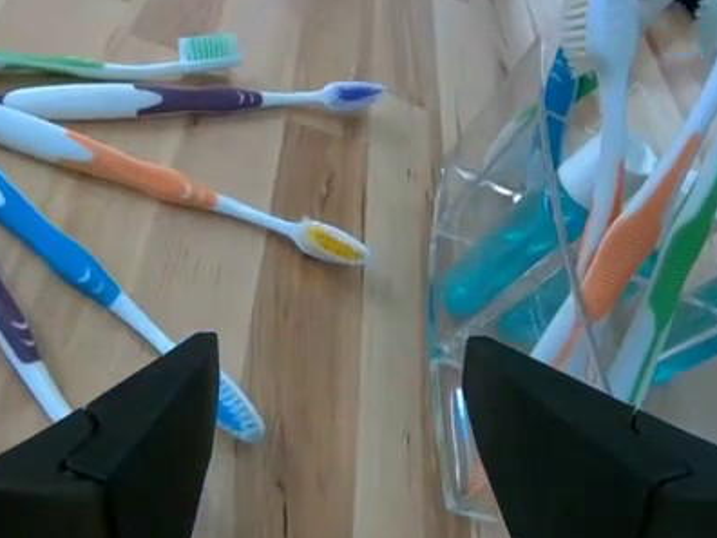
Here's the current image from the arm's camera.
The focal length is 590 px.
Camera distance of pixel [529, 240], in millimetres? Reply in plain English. Pixel [529, 240] is at a depth of 215 millimetres.
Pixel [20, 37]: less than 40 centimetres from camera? Yep.
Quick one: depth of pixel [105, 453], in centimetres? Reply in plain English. From the viewpoint of this photo, pixel [105, 453] is 6.1 centimetres away.
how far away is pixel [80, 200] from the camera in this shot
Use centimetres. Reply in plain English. In this image, the depth of pixel [80, 200] is roughly 21.1 centimetres.
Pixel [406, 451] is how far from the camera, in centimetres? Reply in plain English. Pixel [406, 451] sits 21.5 centimetres from the camera.
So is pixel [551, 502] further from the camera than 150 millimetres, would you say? Nope.
